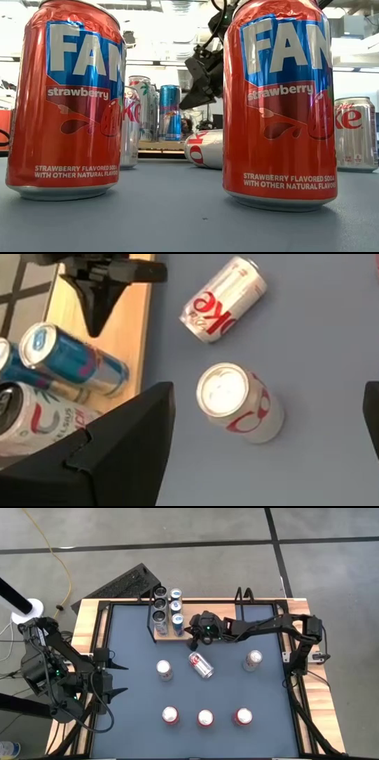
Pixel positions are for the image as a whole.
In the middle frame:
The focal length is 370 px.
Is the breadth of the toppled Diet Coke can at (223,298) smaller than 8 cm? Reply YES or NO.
YES
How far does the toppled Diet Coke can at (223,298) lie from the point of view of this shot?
479 mm
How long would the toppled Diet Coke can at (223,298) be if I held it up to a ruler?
123 mm
